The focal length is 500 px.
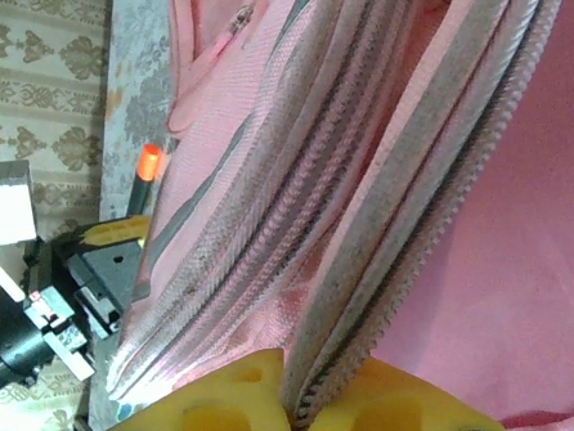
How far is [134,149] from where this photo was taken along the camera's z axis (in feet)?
2.023

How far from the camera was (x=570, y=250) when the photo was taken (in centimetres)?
16.3

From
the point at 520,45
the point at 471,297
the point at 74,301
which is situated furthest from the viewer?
the point at 74,301

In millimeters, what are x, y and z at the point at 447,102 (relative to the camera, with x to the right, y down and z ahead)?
(22, -15, 67)

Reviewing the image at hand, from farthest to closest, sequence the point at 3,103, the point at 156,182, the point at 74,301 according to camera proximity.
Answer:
1. the point at 3,103
2. the point at 156,182
3. the point at 74,301

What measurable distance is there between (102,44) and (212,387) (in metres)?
0.810

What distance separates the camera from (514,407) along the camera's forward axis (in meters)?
0.172

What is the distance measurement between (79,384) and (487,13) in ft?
2.748

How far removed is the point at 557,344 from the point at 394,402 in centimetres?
11.9

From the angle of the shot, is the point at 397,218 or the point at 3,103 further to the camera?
the point at 3,103

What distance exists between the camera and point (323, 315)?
73 millimetres

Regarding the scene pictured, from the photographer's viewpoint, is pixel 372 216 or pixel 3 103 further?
pixel 3 103

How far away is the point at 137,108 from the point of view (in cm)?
61.4

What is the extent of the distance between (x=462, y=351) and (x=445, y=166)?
0.433 feet

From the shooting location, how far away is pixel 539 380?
0.168m

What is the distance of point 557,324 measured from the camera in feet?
0.545

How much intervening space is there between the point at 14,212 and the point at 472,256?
0.246 meters

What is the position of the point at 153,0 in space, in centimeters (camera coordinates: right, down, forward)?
(-16.0, -25.7, 58.6)

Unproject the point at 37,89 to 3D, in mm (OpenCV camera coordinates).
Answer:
(-366, -185, 726)

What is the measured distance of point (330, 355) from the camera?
75 mm

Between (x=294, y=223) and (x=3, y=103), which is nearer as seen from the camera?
(x=294, y=223)

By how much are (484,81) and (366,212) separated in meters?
0.024

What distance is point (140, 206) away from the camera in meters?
0.573
